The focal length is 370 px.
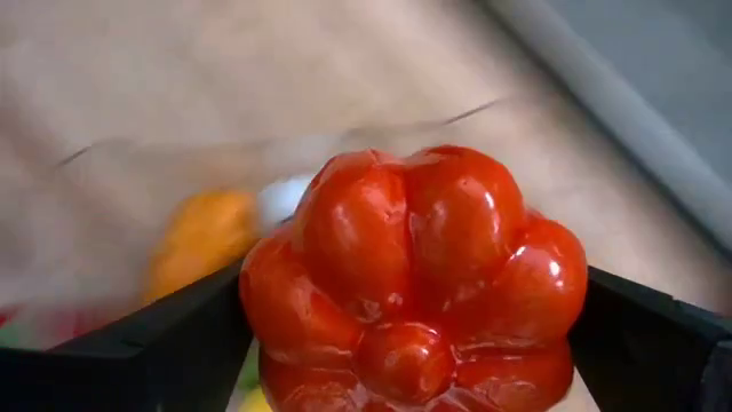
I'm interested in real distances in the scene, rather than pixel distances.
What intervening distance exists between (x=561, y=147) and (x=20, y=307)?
1.363 feet

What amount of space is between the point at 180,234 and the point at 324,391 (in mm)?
172

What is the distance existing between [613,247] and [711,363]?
0.26 metres

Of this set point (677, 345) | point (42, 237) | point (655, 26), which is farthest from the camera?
point (655, 26)

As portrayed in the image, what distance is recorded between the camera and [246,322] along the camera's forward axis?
0.300 feet

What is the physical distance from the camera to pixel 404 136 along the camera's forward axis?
290 mm

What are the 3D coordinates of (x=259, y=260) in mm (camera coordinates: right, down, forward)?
(-24, 11, 78)

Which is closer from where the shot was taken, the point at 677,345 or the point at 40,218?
the point at 677,345

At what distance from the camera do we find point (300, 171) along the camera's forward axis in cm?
28.2

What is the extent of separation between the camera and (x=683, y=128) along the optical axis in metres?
0.30

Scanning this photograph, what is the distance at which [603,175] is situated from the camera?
289mm

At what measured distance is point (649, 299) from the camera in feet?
0.25

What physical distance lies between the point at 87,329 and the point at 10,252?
0.08 metres

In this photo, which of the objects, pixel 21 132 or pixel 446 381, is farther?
pixel 21 132

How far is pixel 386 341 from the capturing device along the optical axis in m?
0.07

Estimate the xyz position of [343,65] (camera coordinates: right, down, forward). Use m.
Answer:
(-0.023, -0.115, 0.298)

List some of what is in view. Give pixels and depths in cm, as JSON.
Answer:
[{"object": "red pumpkin", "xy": [413, 275], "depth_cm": 7.0}]

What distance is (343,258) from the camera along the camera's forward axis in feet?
0.22
